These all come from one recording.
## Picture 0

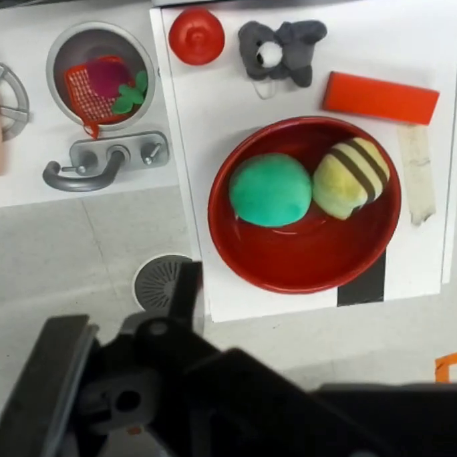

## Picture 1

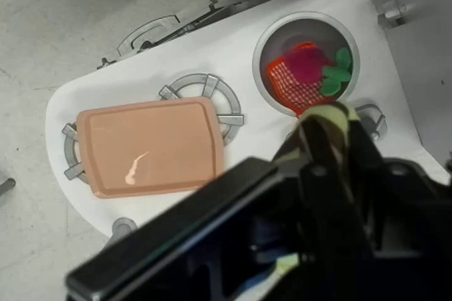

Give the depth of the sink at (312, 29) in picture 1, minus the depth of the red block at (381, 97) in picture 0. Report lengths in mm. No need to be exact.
294
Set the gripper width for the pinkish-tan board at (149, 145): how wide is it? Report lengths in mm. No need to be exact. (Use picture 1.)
154
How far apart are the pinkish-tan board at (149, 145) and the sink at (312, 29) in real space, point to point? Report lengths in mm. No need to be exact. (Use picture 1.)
313
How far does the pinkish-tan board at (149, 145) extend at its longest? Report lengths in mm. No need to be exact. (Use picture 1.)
235
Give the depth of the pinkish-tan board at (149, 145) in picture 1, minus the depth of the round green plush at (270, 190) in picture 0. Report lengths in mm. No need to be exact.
341
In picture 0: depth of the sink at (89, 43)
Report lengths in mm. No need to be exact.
745
